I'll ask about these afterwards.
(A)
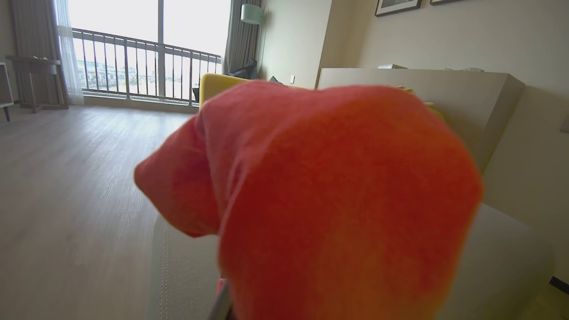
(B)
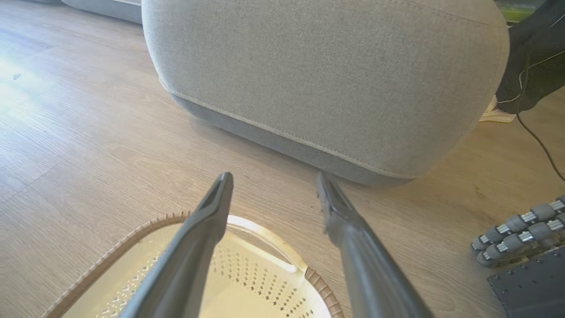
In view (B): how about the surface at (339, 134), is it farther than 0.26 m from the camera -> Yep.
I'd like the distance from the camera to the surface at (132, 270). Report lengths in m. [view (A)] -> 0.70
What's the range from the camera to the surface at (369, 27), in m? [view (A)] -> 1.82
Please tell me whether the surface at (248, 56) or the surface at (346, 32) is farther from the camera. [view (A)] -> surface at (248, 56)
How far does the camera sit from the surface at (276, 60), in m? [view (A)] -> 2.72
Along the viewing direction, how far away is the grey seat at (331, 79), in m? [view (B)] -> 0.29
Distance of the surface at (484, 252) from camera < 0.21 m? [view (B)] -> Nope.
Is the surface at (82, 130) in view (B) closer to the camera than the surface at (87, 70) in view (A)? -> Yep.
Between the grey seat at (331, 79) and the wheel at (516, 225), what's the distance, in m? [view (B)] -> 0.32
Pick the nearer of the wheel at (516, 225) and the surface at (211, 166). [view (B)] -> wheel at (516, 225)
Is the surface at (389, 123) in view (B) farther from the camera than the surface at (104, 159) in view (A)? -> Nope.
